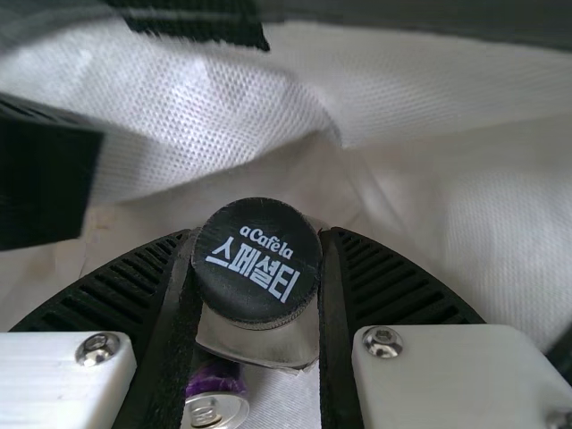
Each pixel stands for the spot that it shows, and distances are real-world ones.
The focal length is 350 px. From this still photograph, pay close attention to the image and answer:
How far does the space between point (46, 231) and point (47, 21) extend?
0.126ft

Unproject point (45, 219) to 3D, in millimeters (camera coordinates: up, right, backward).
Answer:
(-1, -45, -65)

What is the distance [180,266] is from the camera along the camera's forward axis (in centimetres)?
9.6

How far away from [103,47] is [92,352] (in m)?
0.058

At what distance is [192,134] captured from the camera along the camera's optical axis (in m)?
0.085

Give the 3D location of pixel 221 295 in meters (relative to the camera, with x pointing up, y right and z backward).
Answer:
(-0.022, -0.018, -0.096)

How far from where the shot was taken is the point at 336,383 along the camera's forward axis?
0.203 feet

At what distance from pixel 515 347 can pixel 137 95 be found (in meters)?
0.090

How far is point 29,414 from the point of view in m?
0.052

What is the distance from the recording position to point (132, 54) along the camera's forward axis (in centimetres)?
7.2

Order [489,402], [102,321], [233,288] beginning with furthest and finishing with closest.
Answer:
1. [233,288]
2. [102,321]
3. [489,402]

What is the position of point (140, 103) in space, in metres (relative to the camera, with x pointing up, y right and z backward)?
(0.025, -0.032, -0.077)

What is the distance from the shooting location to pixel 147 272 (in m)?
0.093

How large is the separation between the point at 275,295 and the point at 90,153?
56mm

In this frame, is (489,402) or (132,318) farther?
(132,318)

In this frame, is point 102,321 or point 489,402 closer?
point 489,402

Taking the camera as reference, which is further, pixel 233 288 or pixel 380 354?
pixel 233 288

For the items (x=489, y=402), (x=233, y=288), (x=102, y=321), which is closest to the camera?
(x=489, y=402)

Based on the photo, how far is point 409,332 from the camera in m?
0.065

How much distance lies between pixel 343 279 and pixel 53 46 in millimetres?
79

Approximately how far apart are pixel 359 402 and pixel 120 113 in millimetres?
74

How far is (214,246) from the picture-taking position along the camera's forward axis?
0.324ft

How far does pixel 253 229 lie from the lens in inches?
3.93
